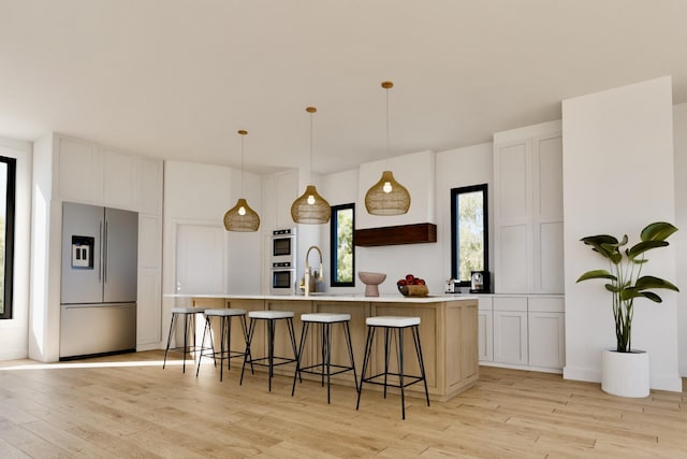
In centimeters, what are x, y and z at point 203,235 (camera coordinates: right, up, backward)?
(-231, -11, -798)

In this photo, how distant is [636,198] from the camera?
478cm

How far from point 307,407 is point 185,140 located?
14.1ft

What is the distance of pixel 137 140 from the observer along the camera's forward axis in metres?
6.69

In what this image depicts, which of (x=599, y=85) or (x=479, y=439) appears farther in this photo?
(x=599, y=85)

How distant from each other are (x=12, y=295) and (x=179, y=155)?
294 centimetres

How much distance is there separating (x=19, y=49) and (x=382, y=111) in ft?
11.5

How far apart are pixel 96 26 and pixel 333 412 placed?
11.4 ft

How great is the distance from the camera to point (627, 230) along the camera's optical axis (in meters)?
4.80

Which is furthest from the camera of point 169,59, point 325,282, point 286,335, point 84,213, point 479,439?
point 325,282

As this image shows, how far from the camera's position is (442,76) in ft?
15.2

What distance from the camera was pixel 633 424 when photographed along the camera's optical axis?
3.49 m

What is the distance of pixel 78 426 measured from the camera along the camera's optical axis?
3447 millimetres

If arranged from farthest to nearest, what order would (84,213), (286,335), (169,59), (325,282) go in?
(325,282) → (84,213) → (286,335) → (169,59)

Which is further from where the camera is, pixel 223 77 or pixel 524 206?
pixel 524 206

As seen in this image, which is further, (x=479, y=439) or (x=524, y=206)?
(x=524, y=206)

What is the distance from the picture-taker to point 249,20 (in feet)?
11.9

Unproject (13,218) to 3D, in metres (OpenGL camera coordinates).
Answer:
(-4.46, 0.15, -6.54)

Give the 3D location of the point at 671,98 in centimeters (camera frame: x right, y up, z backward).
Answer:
(319, 128, -471)

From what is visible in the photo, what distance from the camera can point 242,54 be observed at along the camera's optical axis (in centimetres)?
417

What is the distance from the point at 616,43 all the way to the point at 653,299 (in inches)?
87.9

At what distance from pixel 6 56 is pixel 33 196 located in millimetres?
3022

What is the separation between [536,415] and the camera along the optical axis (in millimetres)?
3705
